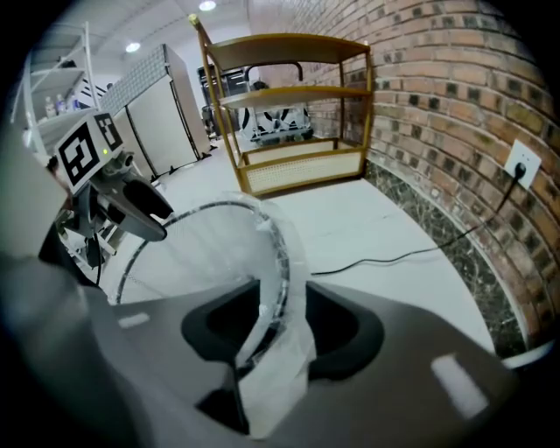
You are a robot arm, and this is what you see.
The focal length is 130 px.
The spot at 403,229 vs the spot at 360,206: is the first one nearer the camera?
Yep.

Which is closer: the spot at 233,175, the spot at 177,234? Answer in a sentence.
Between the spot at 233,175 and the spot at 177,234, the one more in the foreground is the spot at 177,234.

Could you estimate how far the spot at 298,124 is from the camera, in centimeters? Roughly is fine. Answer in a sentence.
Along the camera's viewing axis, the spot at 298,124 is 116 cm out.

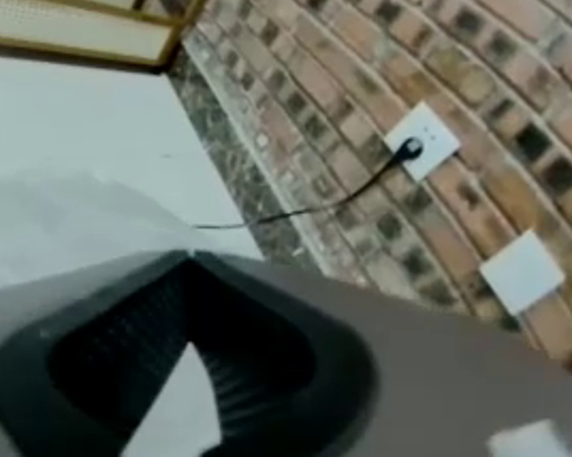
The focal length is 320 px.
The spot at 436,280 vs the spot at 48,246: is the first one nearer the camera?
Nope.

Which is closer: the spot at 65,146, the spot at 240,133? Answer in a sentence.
Between the spot at 65,146 and the spot at 240,133, the one more in the foreground is the spot at 65,146.

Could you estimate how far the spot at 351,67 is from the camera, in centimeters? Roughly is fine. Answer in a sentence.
Along the camera's viewing axis, the spot at 351,67 is 53 cm out.

